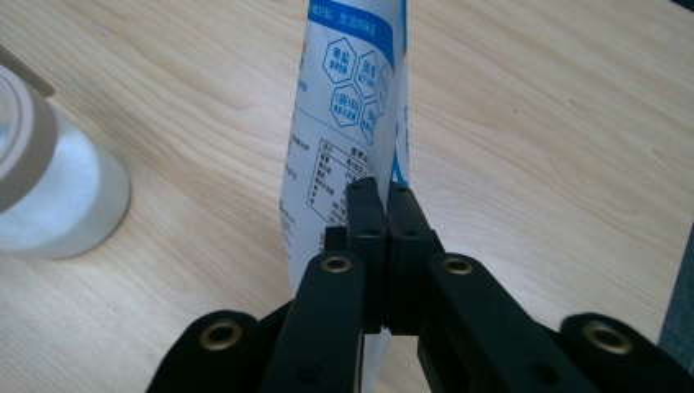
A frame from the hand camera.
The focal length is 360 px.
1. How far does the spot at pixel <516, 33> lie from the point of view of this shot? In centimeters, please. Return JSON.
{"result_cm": 31.1}
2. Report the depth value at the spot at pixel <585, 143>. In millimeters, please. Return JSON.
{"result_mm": 280}
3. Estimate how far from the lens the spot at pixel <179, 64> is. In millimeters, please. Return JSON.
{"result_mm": 273}
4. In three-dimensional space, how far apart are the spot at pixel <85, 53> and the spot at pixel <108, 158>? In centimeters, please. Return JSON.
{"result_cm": 11.0}
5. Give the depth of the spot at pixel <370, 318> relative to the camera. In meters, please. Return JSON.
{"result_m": 0.084}
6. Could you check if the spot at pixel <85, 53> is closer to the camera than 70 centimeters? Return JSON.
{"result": true}
